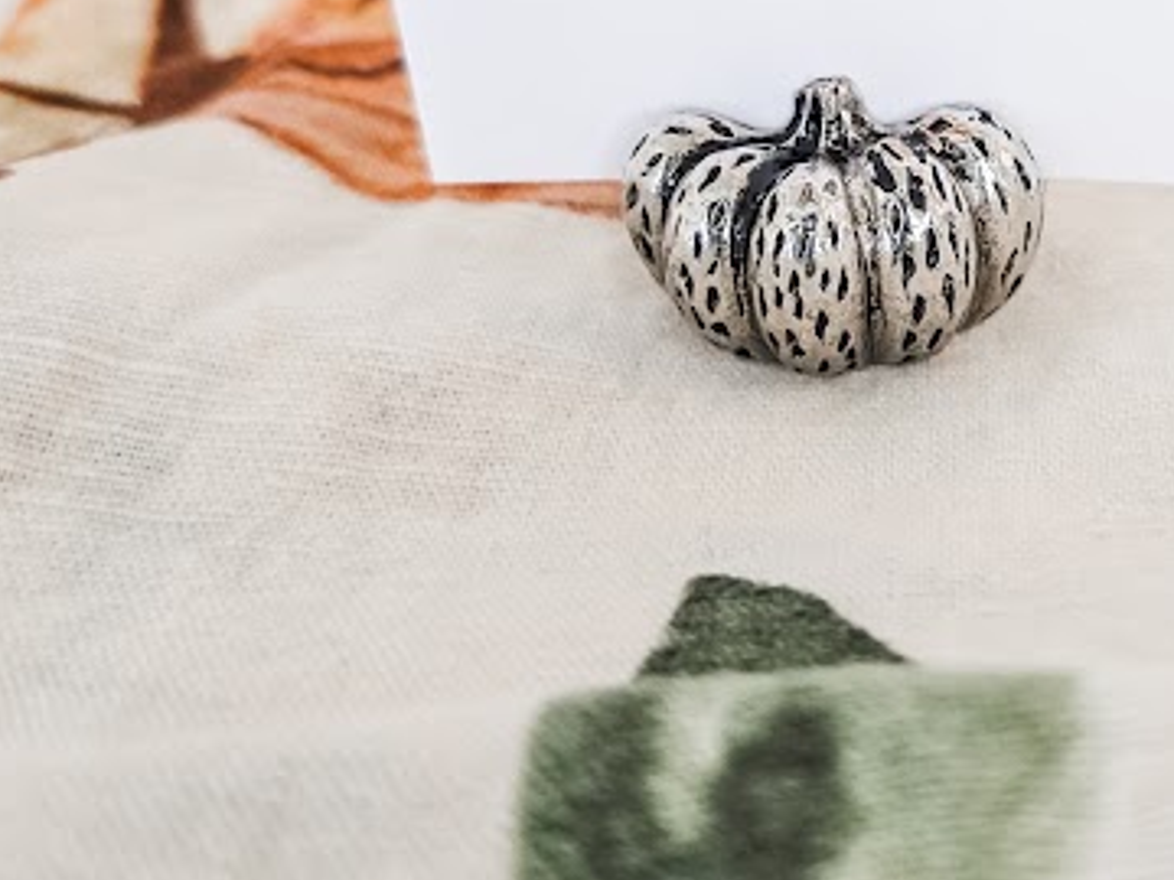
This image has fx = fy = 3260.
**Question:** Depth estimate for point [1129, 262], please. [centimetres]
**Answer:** Approx. 31.1 cm.

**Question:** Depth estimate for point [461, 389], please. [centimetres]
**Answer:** Approx. 28.8 cm.

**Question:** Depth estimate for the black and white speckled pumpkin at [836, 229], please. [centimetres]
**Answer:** Approx. 28.6 cm.

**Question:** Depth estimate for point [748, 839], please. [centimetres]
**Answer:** Approx. 23.5 cm.

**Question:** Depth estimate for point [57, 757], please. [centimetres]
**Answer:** Approx. 24.7 cm.

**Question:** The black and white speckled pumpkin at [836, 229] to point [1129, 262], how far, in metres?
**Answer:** Approx. 0.037 m.

